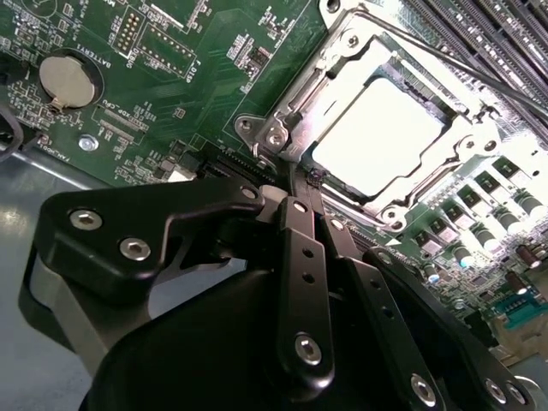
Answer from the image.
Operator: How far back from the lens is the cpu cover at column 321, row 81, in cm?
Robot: Around 12.8cm.
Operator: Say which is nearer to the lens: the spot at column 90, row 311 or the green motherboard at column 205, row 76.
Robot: The spot at column 90, row 311.
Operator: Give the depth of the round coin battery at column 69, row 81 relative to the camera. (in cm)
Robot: Around 12.8cm.
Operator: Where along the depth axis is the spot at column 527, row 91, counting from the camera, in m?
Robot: Around 0.136m.
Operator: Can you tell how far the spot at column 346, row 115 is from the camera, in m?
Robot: Around 0.134m.
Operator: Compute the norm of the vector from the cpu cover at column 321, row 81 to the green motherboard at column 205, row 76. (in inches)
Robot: Around 1.8in.
